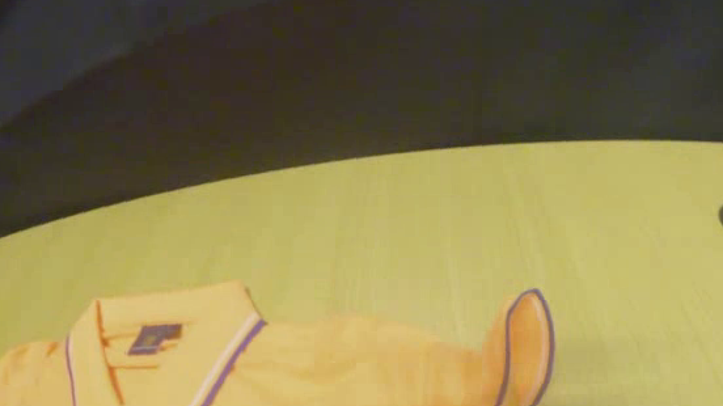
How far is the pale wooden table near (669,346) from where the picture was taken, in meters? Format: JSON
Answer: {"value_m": 0.176}
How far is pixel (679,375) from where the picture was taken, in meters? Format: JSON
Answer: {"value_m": 0.158}
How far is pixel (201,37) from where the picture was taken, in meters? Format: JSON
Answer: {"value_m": 0.360}
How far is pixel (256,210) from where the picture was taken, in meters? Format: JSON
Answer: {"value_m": 0.400}
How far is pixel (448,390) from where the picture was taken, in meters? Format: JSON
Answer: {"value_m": 0.195}
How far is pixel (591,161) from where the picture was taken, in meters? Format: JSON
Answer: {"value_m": 0.360}
